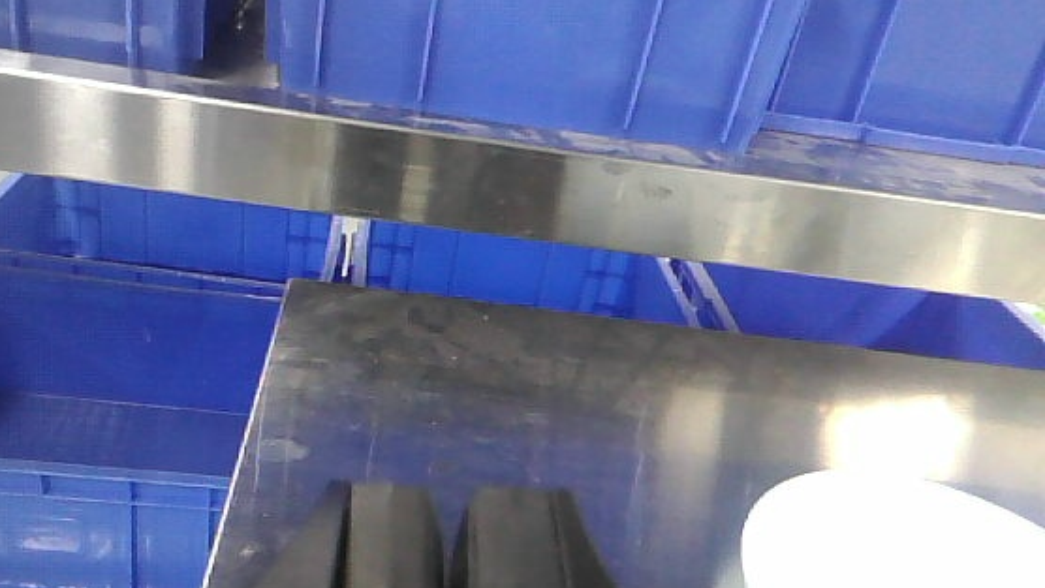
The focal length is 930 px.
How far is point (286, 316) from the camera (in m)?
0.538
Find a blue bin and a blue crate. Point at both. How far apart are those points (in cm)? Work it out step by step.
Blue bin: pixel (645, 38), depth ≈ 57.0 cm
Blue crate: pixel (44, 423), depth ≈ 105.4 cm
Difference across the image ≈ 62.4 cm
Depth difference = 105.4 - 57.0 = 48.4 cm
Distance = √(difference across the image² + depth difference²) = √(62.4² + 48.4²) = 79.0 cm
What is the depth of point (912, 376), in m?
0.577
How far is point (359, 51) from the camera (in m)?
0.577
